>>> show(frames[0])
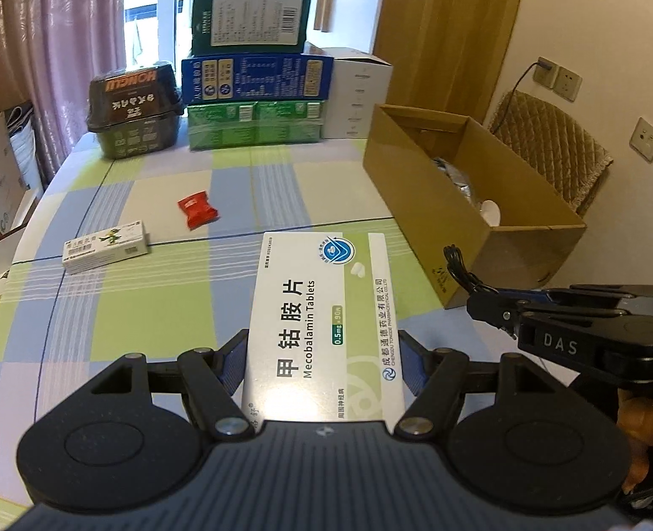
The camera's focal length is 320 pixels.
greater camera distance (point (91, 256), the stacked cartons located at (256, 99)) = the stacked cartons located at (256, 99)
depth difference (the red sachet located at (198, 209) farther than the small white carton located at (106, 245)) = 3.1 inches
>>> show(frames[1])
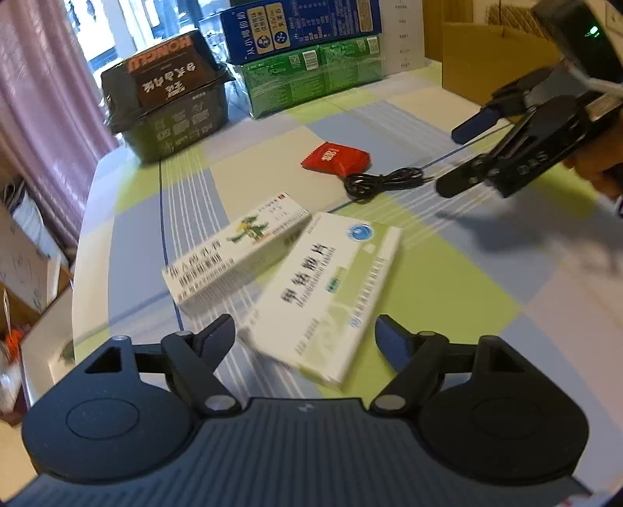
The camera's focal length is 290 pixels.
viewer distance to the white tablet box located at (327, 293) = 7.1 inches
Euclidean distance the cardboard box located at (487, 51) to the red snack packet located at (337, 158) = 12.2 inches
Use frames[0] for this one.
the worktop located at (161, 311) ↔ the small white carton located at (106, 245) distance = 5.0 inches
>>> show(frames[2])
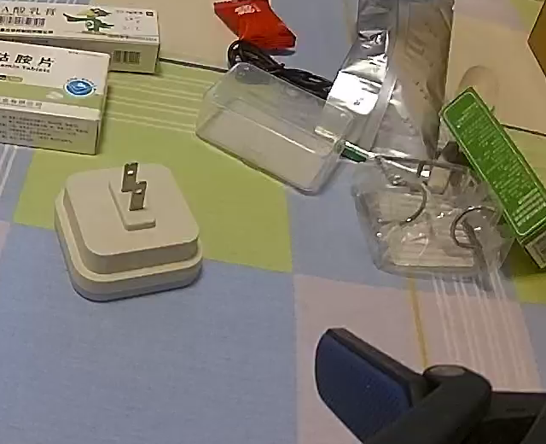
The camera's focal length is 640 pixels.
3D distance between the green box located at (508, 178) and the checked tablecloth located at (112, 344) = 9.8 inches
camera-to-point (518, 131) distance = 19.5 inches
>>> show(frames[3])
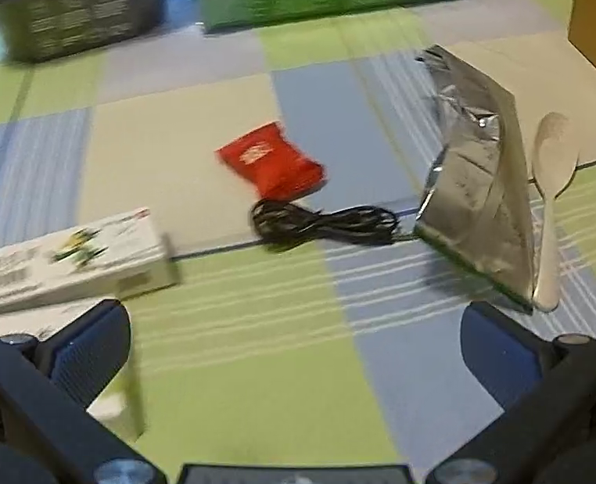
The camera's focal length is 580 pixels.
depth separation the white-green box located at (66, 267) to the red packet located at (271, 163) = 2.3 inches
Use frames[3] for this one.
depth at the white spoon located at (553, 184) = 14.1 inches
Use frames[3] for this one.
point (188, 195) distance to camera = 14.5 inches
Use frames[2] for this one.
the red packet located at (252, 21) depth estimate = 18.2 inches
